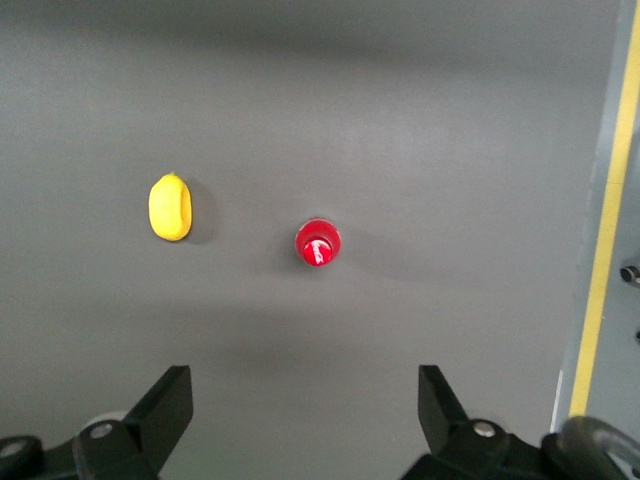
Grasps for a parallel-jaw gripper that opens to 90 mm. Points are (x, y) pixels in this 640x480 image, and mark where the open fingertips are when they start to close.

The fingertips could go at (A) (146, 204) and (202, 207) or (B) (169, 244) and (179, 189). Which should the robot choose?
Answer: A

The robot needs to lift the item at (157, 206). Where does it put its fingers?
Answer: [[143, 207], [205, 208]]

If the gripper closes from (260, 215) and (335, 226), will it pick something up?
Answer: No

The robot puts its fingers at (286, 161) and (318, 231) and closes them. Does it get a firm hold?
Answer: No

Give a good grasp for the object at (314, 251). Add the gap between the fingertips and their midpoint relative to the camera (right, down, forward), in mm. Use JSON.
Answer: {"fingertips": [[307, 211], [333, 282]], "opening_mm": 76, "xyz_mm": [-4, 6, 384]}

